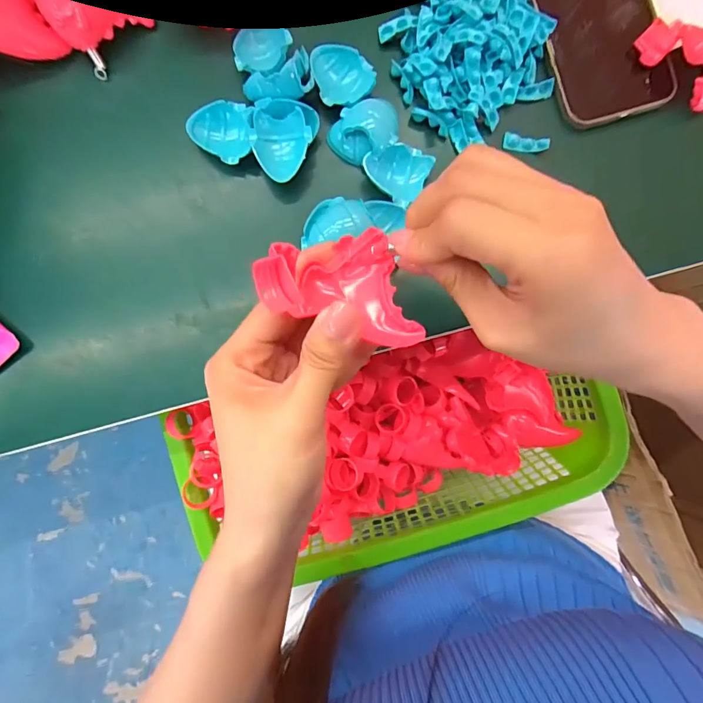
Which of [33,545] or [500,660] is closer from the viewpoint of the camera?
[500,660]

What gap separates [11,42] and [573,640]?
0.46 m

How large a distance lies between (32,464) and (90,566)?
281 mm

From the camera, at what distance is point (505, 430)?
1.268ft

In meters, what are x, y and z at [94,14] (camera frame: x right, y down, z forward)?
(-0.164, -0.214, 0.276)

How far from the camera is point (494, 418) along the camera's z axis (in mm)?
394

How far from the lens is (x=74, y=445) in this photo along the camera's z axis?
1.03m

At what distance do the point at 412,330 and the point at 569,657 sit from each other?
0.15 meters

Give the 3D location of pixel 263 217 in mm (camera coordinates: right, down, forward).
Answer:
(-62, -93, 303)

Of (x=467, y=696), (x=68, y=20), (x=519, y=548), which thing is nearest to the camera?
(x=467, y=696)

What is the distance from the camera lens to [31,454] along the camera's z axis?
104.2cm

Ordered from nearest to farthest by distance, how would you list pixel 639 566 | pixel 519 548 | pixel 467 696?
pixel 467 696, pixel 519 548, pixel 639 566

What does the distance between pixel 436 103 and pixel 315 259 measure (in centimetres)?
15.9

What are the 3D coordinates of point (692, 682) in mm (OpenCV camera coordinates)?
(126, 122, 160)

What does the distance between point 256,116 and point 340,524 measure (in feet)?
1.02

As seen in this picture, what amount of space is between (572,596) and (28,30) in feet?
1.71

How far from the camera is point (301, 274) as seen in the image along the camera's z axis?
0.658 feet

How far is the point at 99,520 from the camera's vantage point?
1009 millimetres

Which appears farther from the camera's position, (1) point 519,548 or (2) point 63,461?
(2) point 63,461

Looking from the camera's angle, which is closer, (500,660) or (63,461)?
(500,660)

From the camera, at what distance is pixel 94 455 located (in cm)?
102.3

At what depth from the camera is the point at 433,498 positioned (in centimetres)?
38.3

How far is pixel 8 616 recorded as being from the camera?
1020mm
